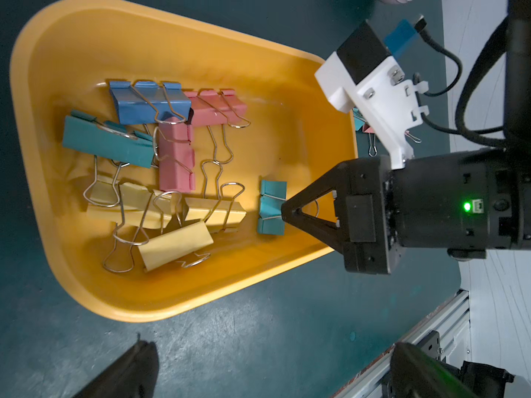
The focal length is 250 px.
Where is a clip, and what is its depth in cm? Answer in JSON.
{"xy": [146, 103], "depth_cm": 17.5}
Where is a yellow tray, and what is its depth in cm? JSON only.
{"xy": [86, 42], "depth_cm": 13.8}
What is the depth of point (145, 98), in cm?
17.5
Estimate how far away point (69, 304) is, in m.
0.165
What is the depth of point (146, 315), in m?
0.133
